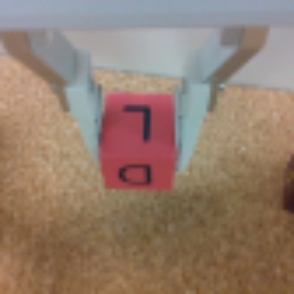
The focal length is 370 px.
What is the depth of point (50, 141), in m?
0.286
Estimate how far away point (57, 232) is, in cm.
24.6
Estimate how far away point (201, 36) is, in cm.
29.0
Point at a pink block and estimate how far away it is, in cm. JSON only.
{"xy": [138, 152], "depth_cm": 17.3}
